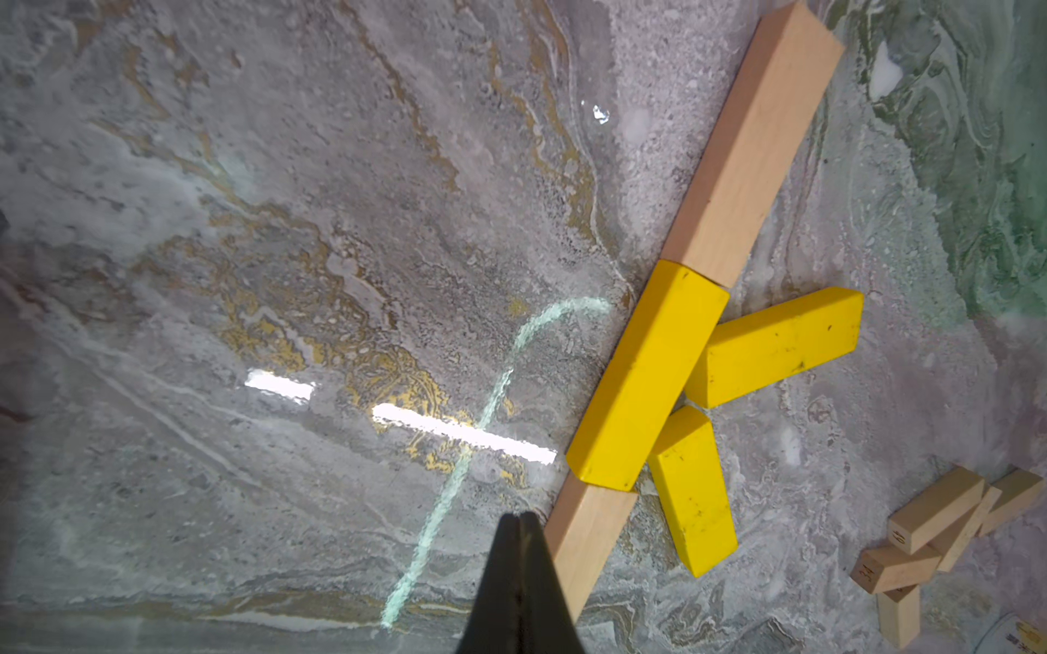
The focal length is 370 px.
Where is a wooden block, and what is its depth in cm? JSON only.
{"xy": [794, 53], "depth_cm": 12.7}
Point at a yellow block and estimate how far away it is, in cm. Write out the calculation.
Location: (681, 303)
Edges: (594, 484), (696, 273)
Apparent size = √((696 − 594)² + (484 − 273)²) = 234 px
Actual size ≈ 9.0 cm
Distance = focal length × actual size ÷ apparent size = 370 × 9.0 ÷ 234 = 14.2 cm
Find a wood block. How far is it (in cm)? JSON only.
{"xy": [590, 509], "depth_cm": 15.9}
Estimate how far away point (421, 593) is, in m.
0.162
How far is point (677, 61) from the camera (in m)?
0.131
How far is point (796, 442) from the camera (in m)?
0.214
